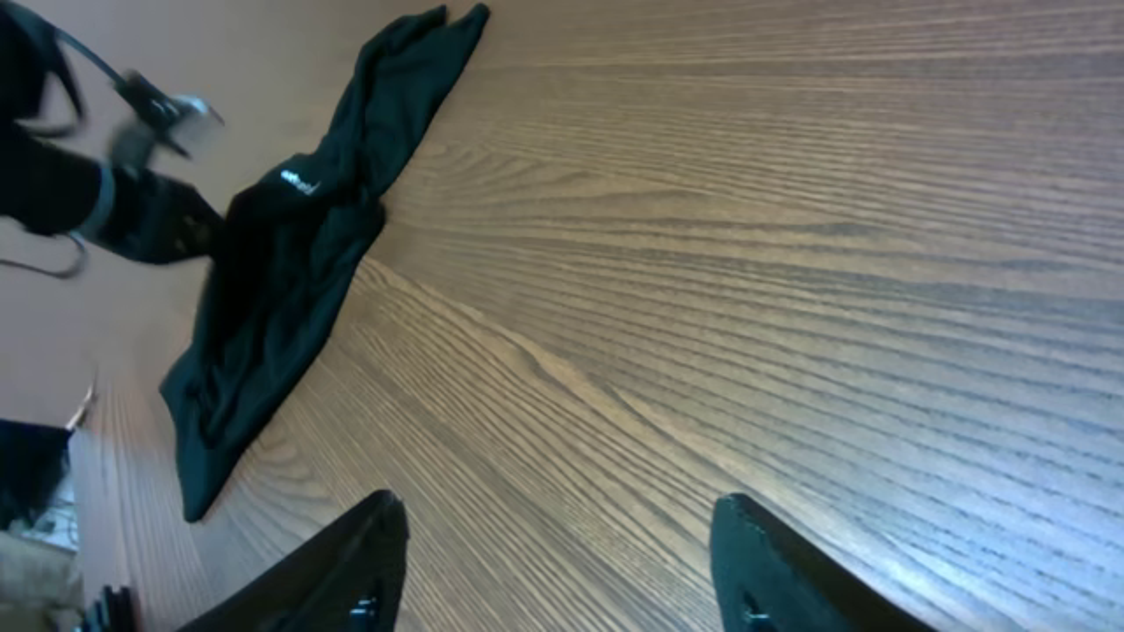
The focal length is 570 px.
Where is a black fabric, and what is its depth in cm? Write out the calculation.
Pixel: (306, 216)
Edges: (229, 209), (353, 271)
Span in pixels = sqrt((353 - 229)^2 + (271 - 209)^2) = 139 px
Physical span: about 13.4 cm
Depth = focal length * physical span / span in pixels = 570 * 13.4 / 139 = 54.9 cm
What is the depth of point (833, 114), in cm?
29.6
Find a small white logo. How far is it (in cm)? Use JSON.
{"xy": [290, 176], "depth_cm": 56.3}
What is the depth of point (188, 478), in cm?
51.3
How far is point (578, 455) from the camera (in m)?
0.30
